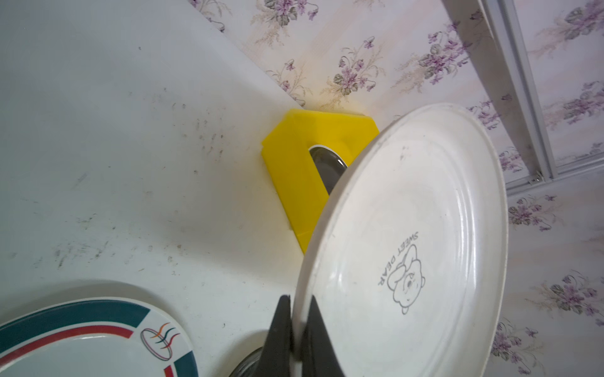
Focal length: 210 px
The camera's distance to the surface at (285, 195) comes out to 0.358 m.
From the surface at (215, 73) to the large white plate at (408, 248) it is 0.395 m.
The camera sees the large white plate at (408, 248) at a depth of 0.145 m.
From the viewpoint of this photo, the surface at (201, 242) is 0.258 m away.
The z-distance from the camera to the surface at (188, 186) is 0.272 m.
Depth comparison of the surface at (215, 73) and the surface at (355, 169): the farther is the surface at (215, 73).
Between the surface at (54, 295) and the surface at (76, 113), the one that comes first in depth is the surface at (54, 295).
